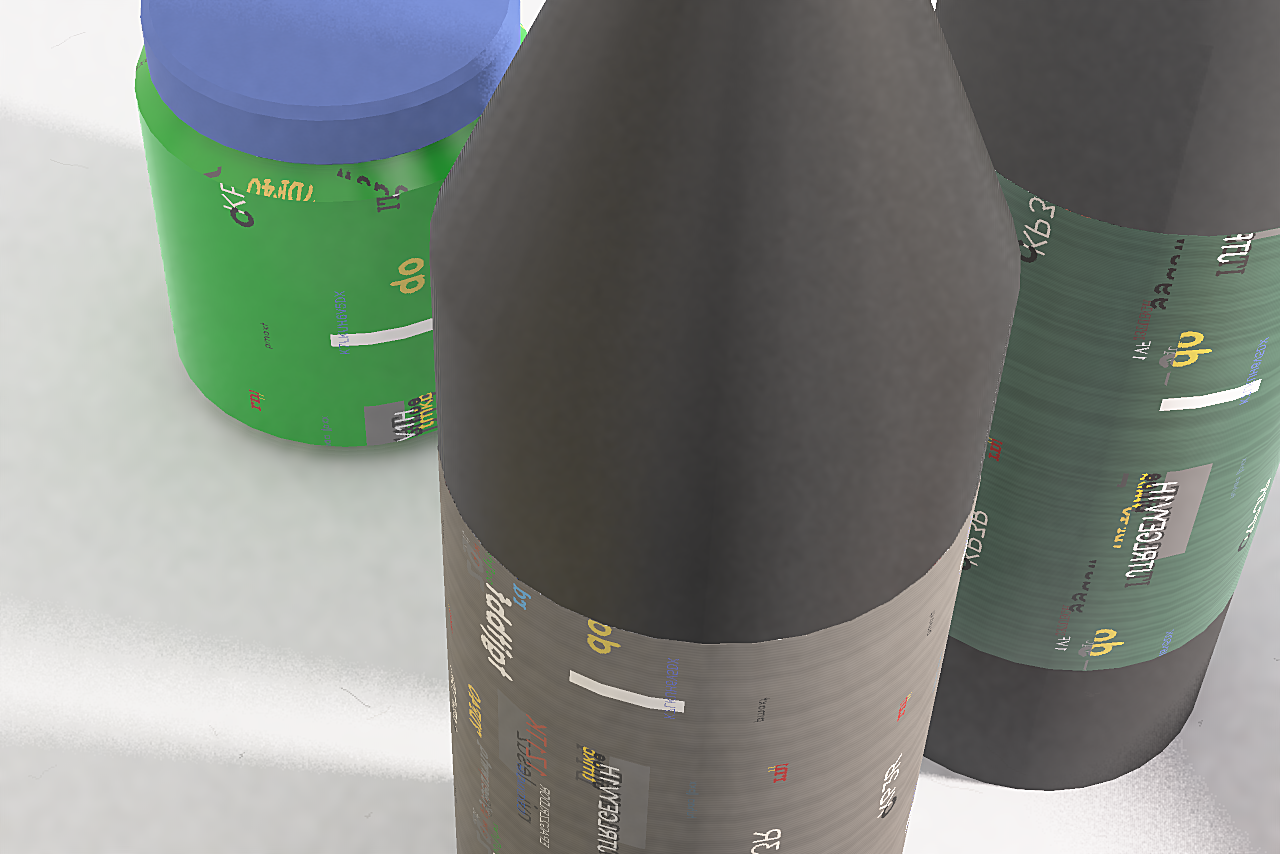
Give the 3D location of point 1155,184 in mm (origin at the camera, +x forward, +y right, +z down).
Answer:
(349, 78, -36)

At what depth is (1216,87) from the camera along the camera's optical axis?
334 millimetres

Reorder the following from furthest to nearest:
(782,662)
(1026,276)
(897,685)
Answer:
(1026,276) → (897,685) → (782,662)

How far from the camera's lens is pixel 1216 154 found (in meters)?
0.343

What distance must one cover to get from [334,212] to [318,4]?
1.74 inches

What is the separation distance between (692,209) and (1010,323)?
53mm

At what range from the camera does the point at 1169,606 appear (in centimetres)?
42.6

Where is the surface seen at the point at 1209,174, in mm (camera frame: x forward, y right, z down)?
(346, 85, -38)

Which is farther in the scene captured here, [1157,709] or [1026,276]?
[1157,709]

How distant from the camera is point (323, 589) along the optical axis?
0.494m

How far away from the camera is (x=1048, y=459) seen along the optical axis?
396 millimetres

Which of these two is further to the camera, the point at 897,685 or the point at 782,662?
the point at 897,685

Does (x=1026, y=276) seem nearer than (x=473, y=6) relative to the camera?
Yes

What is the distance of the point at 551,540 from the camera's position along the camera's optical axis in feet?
0.964

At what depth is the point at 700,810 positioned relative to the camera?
0.327 meters

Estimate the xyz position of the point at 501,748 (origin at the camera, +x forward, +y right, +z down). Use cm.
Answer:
(33.8, -2.0, 4.7)

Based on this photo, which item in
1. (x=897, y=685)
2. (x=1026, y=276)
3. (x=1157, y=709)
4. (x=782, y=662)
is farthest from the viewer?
(x=1157, y=709)

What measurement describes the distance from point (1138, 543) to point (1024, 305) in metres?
0.058

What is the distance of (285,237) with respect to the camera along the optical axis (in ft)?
1.540

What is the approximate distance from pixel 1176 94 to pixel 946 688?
0.502ft

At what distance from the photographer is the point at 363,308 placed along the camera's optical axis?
484 millimetres

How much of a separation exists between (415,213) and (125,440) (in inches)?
3.89

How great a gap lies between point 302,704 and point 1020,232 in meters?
0.189
